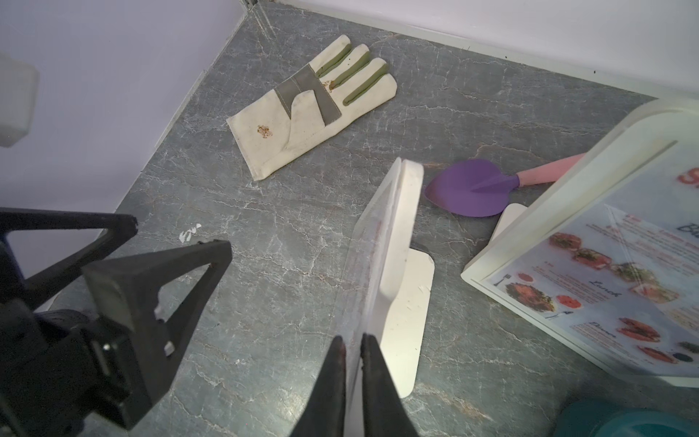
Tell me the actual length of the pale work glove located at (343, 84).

25.3 cm.

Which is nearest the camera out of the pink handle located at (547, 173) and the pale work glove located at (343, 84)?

I'd say the pink handle.

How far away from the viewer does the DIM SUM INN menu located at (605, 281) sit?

Around 16.8 cm.

